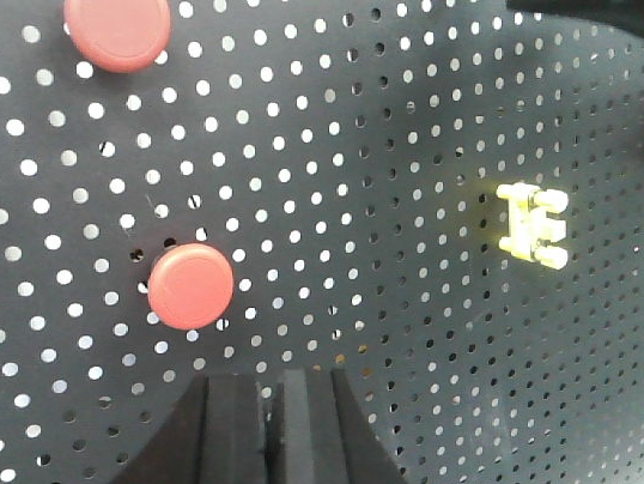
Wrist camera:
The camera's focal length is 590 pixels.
| the red button width across (centimetres) | 3.9 |
